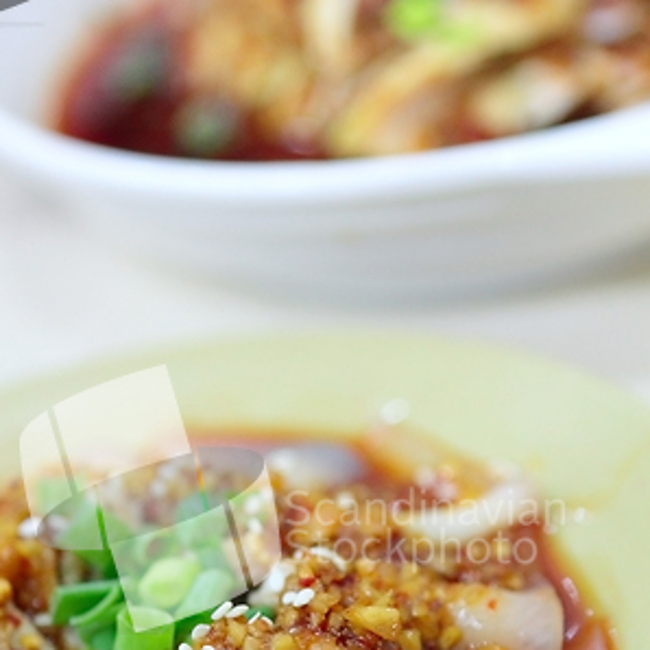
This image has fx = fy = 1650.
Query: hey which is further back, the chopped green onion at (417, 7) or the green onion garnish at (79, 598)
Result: chopped green onion
